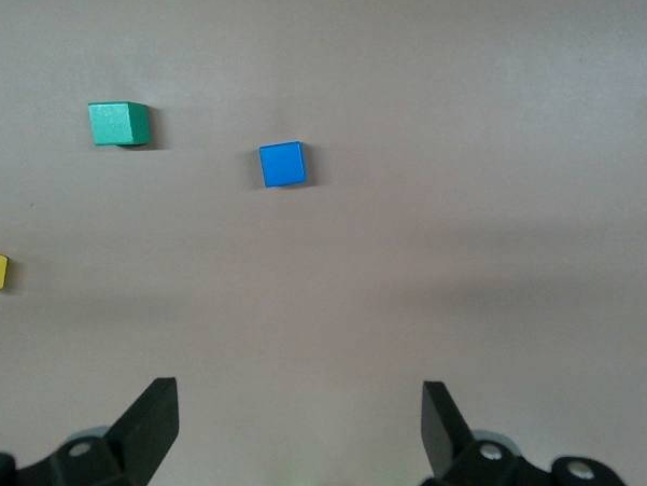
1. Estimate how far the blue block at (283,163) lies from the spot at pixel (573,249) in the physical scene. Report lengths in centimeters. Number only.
41.6
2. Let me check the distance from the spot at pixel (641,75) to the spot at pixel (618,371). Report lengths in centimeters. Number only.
41.8
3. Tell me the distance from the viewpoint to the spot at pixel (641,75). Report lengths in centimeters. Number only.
51.9
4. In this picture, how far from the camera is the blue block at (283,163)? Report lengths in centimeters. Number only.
50.3
